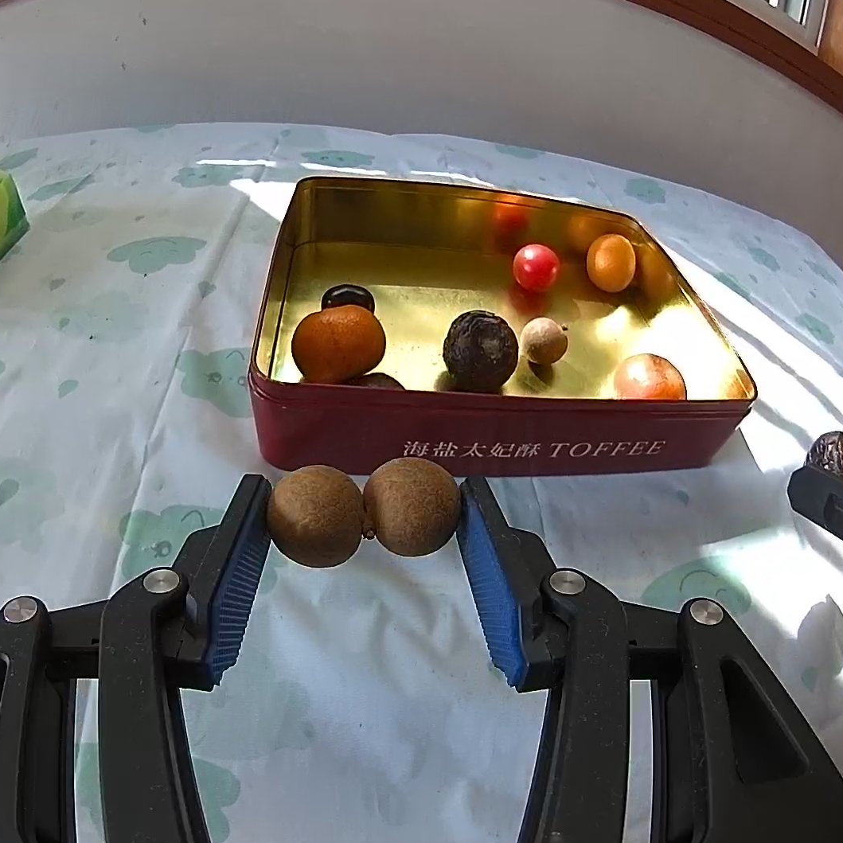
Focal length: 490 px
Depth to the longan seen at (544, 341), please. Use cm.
23.9 centimetres.

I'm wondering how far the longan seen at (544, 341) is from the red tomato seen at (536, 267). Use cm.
6.7 centimetres.

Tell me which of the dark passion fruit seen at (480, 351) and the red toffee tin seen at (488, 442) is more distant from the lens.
The dark passion fruit.

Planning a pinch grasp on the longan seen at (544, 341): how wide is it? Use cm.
2.6 centimetres.

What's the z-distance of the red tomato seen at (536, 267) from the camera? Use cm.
28.5 centimetres.

